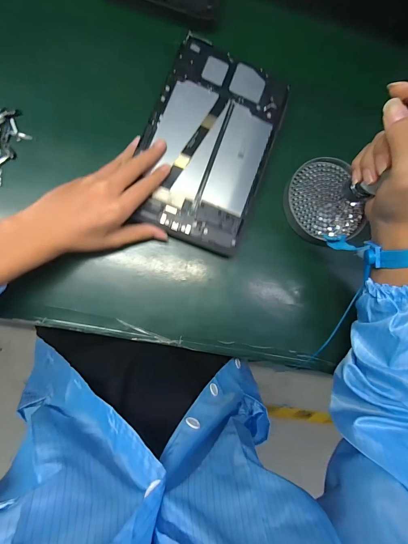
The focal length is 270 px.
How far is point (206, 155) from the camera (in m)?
0.330
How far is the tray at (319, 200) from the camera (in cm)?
37.3
